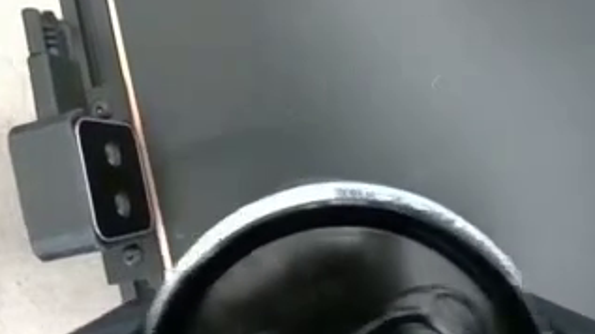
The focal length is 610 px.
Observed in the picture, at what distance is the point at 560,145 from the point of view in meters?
0.215

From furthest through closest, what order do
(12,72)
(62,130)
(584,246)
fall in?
(12,72)
(584,246)
(62,130)

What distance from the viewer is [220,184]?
0.226 m

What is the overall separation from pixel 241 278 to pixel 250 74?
151mm

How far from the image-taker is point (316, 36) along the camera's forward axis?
0.223 m

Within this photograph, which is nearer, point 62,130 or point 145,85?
point 62,130

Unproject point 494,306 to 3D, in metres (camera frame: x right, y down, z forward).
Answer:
(0.026, 0.019, 0.081)

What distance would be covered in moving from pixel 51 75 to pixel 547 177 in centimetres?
17.1

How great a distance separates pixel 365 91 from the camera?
22.2cm

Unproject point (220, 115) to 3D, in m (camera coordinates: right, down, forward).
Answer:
(-0.029, -0.019, 0.226)

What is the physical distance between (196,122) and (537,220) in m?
0.128

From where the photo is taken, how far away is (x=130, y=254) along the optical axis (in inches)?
8.97

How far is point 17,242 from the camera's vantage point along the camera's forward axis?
104.4cm

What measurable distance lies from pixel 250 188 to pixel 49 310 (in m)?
0.950

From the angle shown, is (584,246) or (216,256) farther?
(584,246)

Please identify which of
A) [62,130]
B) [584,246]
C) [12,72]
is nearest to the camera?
[62,130]

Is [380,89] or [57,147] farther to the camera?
[380,89]

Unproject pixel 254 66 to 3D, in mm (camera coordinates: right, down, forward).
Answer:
(-16, -36, 225)

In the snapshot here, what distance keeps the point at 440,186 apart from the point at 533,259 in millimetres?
42

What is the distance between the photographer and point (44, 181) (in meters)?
0.185

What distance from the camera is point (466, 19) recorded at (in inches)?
8.60

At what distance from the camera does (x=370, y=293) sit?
81 mm

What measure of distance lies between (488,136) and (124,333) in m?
0.167
